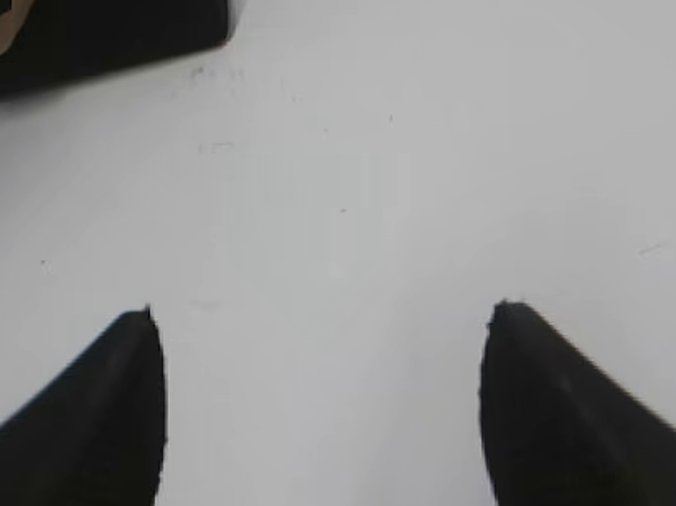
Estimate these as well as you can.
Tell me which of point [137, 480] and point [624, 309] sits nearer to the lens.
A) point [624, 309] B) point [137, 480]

B

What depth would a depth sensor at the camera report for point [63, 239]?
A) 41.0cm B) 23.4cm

A

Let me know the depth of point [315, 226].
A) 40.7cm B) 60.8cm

A

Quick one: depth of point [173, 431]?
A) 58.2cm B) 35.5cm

B

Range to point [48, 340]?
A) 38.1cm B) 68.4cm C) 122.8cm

A

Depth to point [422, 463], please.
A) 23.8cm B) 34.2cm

B

